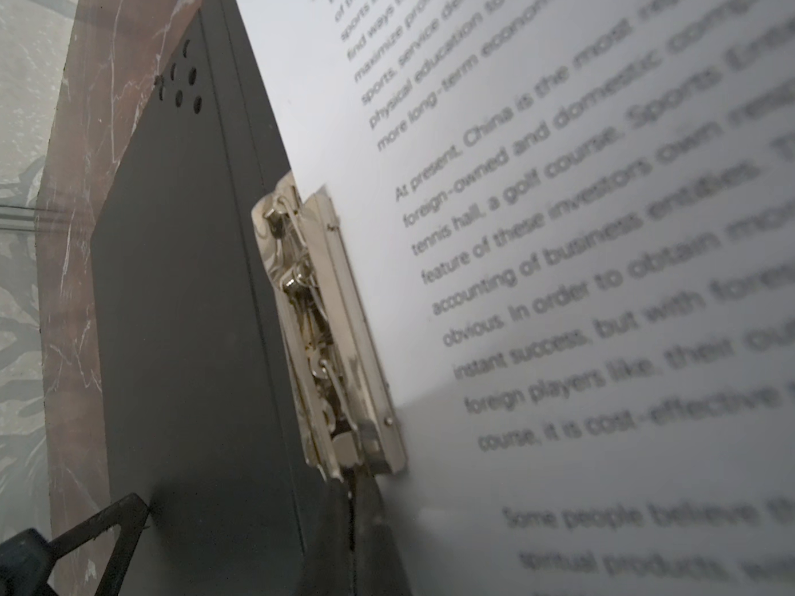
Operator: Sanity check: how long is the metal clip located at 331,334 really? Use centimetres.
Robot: 7.8 centimetres.
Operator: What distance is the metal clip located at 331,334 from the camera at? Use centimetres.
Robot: 10.0 centimetres.
